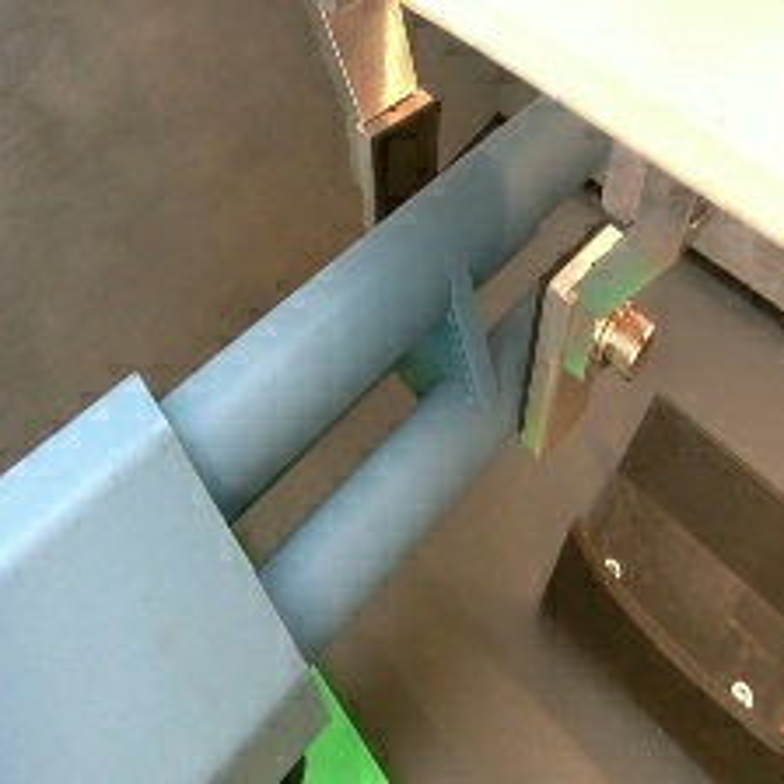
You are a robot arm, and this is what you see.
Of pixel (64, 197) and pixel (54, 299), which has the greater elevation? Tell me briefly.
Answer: The one that's higher is pixel (64, 197).
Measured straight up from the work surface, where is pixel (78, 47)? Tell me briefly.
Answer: Relative to the work surface, the height of pixel (78, 47) is 12.2 cm.
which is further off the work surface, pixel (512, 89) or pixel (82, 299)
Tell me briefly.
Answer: Of pixel (512, 89) and pixel (82, 299), pixel (82, 299) is higher.
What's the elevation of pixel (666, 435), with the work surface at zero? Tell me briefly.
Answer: Measured up from the work surface, pixel (666, 435) is at 2.9 cm.
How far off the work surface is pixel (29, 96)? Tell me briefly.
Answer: Pixel (29, 96) is 11.8 cm above the work surface.
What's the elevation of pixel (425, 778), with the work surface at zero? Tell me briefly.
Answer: Pixel (425, 778) is 0.0 cm above the work surface.
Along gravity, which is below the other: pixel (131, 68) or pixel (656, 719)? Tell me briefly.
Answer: The one that's lower is pixel (656, 719).
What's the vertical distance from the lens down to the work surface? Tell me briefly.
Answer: The lens's height over the work surface is 29.0 cm.
